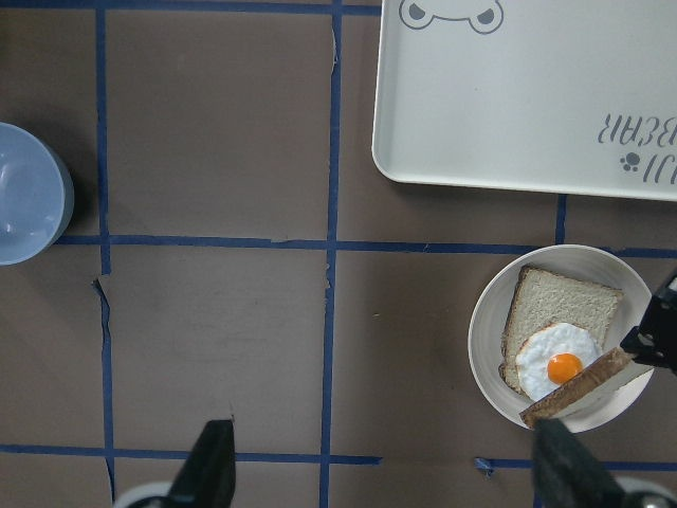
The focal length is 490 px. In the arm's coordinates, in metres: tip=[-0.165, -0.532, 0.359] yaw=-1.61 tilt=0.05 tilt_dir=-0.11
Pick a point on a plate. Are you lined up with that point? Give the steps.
Plate: at (490, 327)
Going straight down, the gripper lands at: (354, 289)
Offset right in the image ~ 0.142 m
Offset up in the image ~ -0.041 m
Image right, in the arm's axes = (cos(yaw), sin(yaw)) = (cos(-1.61), sin(-1.61)) = (-0.039, -0.999)
Image up, in the arm's axes = (-sin(yaw), cos(yaw)) = (0.999, -0.039)
Move = offset right * image right + offset up * image up = 0.142 * (-0.039, -0.999) + (-0.041) * (0.999, -0.039) = (-0.046, -0.140) m
Target = tip + move = (-0.165, -0.532) + (-0.046, -0.140) = (-0.211, -0.672) m
Distance to move = sqrt((-0.046)**2 + (-0.140)**2) = 0.147 m
Lined up (within 0.02 m)? 0.147 >= 0.02, so no
